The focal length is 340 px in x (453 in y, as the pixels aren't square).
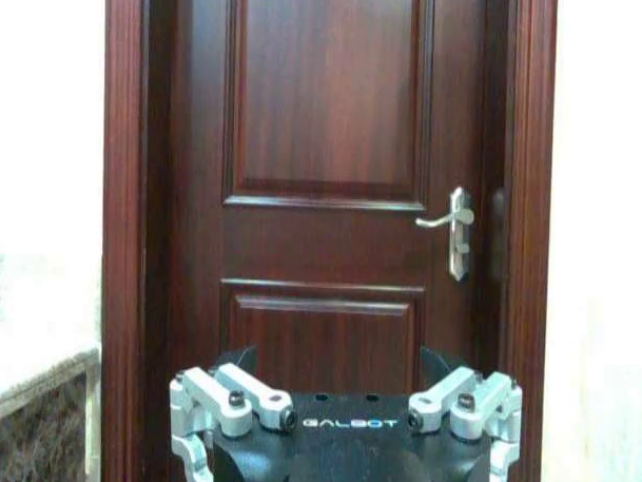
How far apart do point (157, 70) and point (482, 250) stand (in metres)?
0.706

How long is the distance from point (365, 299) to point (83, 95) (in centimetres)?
63.5

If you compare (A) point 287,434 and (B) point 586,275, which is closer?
(A) point 287,434

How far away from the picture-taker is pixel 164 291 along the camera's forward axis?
723mm

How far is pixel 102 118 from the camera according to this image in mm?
665

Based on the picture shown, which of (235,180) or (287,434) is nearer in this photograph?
(287,434)

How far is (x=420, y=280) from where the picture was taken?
731 millimetres

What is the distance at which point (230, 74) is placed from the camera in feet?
2.415

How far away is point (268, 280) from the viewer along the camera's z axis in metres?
0.743

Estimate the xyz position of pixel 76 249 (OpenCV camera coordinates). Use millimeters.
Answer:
(-469, 12, 655)

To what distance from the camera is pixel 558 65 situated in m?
0.624

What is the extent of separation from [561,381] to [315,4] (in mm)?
733

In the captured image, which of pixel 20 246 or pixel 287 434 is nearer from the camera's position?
pixel 287 434

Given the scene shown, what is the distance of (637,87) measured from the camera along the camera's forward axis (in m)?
0.615

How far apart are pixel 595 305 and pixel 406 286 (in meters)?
0.335

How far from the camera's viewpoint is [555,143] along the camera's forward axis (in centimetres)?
62.4

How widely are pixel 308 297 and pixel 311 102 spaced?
1.026ft

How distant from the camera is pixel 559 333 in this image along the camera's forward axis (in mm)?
624

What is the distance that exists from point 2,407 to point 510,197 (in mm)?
798

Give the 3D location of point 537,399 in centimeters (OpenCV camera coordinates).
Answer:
(38.4, 21.1, 60.8)

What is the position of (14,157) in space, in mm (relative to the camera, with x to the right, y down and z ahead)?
(-592, -120, 661)
